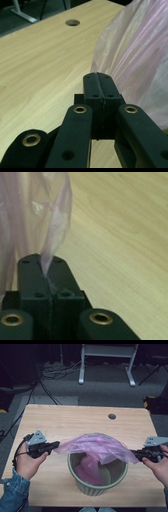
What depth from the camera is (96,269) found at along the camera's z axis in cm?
28.2

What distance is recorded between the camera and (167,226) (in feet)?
1.081

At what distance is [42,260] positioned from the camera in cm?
12.4

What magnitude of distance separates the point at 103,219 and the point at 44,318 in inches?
9.96

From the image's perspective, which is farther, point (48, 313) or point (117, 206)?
point (117, 206)

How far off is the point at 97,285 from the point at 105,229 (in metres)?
0.074

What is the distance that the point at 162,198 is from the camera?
1.170ft

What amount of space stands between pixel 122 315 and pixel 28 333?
20.3 cm

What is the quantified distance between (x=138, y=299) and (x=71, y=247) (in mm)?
85

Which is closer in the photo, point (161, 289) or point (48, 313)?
point (48, 313)

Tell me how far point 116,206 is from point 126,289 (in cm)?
11.4

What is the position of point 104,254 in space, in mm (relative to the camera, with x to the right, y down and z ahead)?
(20, -1, 295)

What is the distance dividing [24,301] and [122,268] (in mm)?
217

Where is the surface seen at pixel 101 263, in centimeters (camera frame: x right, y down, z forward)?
(1.6, 0.8, 28.8)

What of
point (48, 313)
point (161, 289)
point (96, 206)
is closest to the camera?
point (48, 313)

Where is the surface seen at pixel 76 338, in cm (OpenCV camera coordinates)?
(-0.2, 2.5, 8.3)

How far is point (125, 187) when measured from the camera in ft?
1.186

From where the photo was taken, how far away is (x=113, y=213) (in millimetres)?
332

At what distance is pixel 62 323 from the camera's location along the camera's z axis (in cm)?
8.2

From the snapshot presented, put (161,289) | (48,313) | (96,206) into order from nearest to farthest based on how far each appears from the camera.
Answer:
(48,313) < (161,289) < (96,206)

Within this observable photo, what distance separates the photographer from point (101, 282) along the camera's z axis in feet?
0.901

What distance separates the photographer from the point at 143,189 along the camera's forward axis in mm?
363

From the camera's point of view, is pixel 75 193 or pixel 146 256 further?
pixel 75 193
